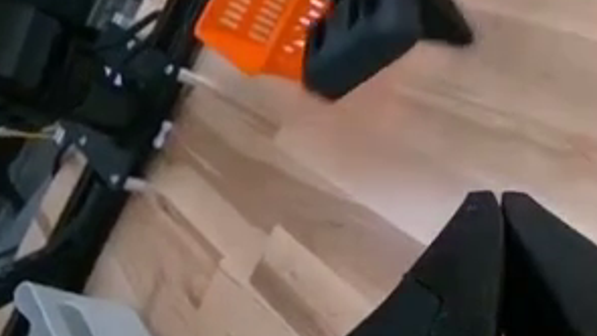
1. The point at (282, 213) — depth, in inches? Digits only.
18.2
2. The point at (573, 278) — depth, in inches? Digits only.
2.7
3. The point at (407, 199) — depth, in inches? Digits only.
14.7
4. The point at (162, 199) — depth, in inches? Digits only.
23.5
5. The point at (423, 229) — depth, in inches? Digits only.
14.1
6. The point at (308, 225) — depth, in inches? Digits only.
17.1
